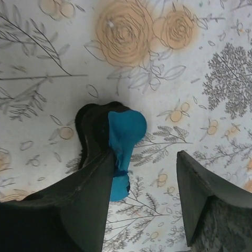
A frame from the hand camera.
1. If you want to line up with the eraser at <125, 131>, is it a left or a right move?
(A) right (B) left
(B)
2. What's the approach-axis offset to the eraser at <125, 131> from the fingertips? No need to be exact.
15 millimetres
